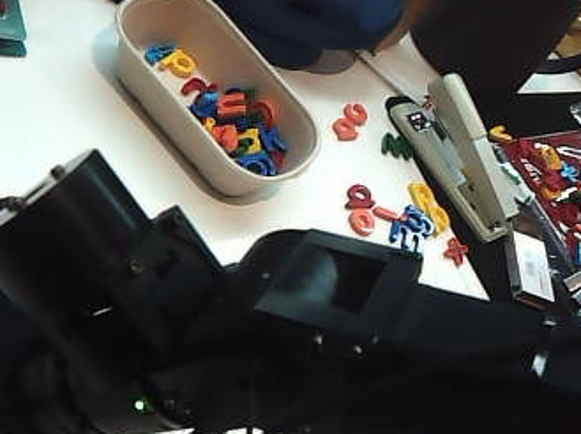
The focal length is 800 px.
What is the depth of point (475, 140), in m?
0.735
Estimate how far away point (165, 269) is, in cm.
29.4
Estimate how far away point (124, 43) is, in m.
0.600
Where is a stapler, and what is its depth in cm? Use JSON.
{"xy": [451, 138], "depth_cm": 75.4}
